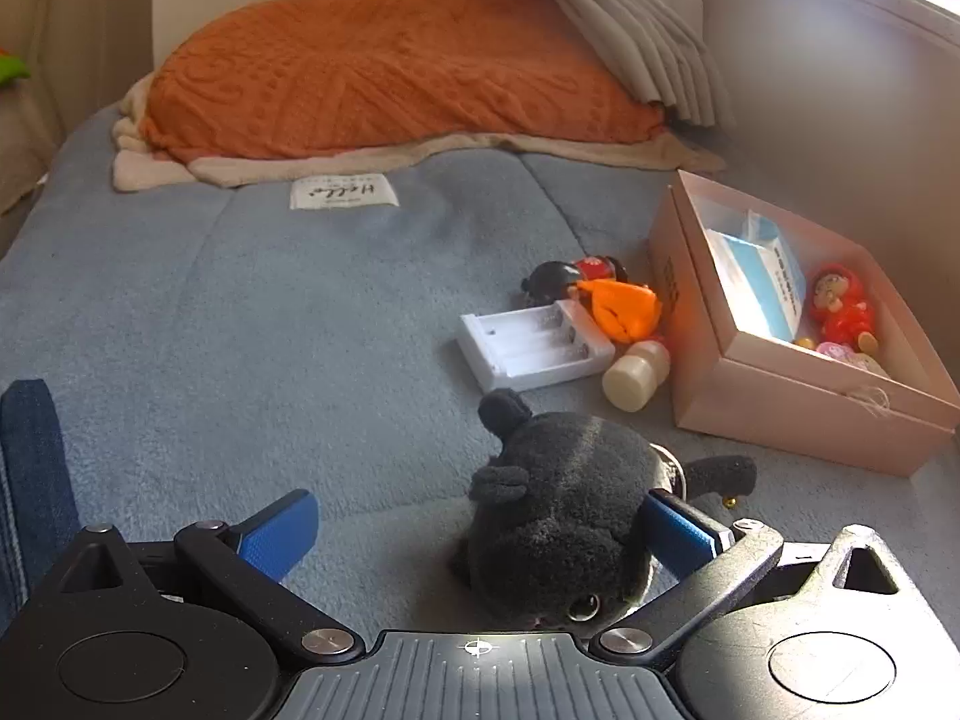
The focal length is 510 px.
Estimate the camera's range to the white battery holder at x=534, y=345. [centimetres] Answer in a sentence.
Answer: The camera sees the white battery holder at x=534, y=345 at a depth of 27.3 centimetres.
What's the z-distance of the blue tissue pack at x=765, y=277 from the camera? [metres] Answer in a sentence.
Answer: The distance between the lens and the blue tissue pack at x=765, y=277 is 0.275 metres.
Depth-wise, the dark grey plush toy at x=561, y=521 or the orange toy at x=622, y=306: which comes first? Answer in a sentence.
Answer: Between the dark grey plush toy at x=561, y=521 and the orange toy at x=622, y=306, the one more in the foreground is the dark grey plush toy.
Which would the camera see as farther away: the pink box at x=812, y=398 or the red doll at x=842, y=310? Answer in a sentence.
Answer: For the pink box at x=812, y=398 versus the red doll at x=842, y=310, the deeper object is the red doll.
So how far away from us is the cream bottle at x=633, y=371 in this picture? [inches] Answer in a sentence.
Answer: In camera coordinates, the cream bottle at x=633, y=371 has a depth of 9.8 inches.
